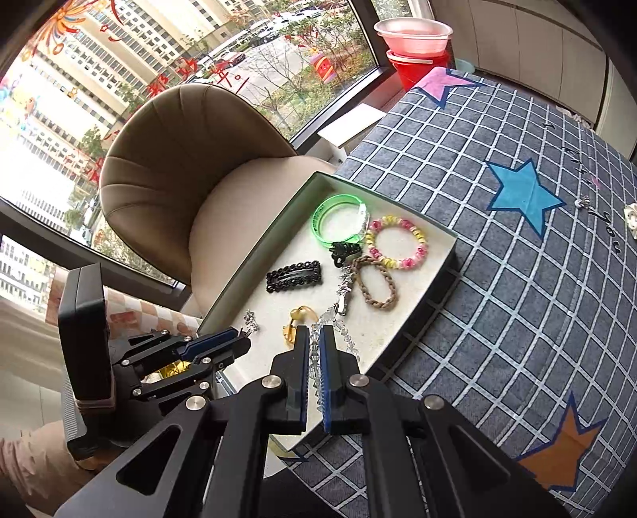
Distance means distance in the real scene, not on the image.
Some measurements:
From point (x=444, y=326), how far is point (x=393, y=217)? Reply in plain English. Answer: Point (x=444, y=326) and point (x=393, y=217) are 5.4 inches apart.
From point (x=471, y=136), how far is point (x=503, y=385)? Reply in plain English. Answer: Point (x=471, y=136) and point (x=503, y=385) are 13.5 inches apart.
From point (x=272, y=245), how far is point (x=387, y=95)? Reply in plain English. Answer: Point (x=272, y=245) and point (x=387, y=95) are 53.4 inches apart.
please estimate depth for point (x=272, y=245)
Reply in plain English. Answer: Point (x=272, y=245) lies at roughly 13.3 inches from the camera.
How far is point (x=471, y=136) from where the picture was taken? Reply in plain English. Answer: Point (x=471, y=136) has a depth from the camera of 10.8 inches.
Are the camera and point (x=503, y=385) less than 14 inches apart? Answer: Yes.
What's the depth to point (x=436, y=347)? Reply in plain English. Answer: Point (x=436, y=347) lies at roughly 8.6 inches from the camera.
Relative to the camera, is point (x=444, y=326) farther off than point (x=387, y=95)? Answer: No.
